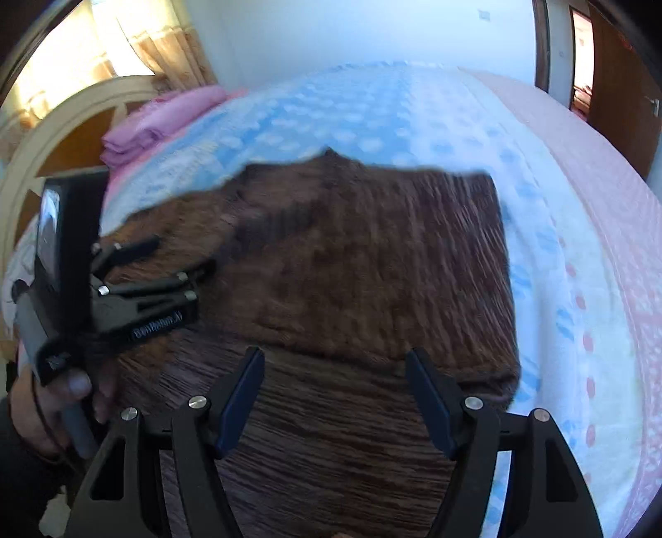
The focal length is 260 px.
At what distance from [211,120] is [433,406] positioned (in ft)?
3.00

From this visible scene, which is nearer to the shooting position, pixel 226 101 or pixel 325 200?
pixel 325 200

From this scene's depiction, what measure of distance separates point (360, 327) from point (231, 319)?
91 mm

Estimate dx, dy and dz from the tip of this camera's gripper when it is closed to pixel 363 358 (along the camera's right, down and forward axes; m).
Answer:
(0.016, 0.004, 0.006)

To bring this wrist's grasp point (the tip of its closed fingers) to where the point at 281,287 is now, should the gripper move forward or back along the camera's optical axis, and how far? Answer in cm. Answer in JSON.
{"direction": "forward", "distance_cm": 4.5}

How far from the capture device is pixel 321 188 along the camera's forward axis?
9.13 inches

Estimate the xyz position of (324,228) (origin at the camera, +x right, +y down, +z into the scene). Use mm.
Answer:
(-7, -44, 197)

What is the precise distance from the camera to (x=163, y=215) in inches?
11.90

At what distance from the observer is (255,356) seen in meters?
0.10

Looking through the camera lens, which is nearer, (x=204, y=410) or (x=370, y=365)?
(x=204, y=410)

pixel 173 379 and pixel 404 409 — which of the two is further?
pixel 173 379

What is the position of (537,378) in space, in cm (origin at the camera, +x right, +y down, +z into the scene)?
(12.0, 5.6, 10.6)

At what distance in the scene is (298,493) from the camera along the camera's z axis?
0.320ft

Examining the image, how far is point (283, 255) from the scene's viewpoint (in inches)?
7.55

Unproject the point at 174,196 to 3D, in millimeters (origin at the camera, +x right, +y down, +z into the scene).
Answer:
(-256, -141, 333)

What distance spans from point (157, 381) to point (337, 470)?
0.494 ft

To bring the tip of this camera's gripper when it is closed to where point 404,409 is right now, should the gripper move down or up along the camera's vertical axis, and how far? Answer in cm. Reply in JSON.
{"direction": "down", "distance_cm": 2.7}

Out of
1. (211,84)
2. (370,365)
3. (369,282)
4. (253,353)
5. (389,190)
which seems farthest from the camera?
(211,84)

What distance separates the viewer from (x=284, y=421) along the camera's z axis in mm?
123

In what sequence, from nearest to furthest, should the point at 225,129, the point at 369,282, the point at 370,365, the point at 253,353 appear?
the point at 253,353 → the point at 370,365 → the point at 369,282 → the point at 225,129

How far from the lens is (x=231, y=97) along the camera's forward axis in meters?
0.96

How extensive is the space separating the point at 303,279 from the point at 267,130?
0.40 meters

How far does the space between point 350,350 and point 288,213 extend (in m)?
0.14

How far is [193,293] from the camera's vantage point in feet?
0.49

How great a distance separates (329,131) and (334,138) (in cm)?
3.7

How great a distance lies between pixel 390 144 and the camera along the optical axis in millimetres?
273

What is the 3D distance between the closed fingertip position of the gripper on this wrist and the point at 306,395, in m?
0.03
